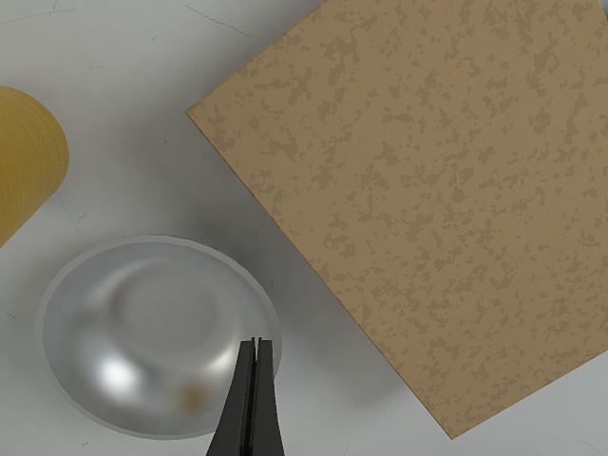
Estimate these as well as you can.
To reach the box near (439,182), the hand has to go right.
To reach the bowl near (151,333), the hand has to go left.
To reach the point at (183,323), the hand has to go left.
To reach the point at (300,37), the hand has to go right.
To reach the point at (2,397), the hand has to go left.
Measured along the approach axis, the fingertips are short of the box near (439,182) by 6.0 cm.
